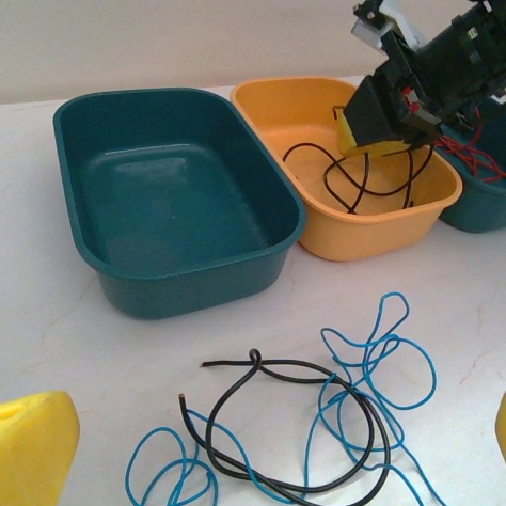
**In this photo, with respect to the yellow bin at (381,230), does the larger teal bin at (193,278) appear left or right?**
left

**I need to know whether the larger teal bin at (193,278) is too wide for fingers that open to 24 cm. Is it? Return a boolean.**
False

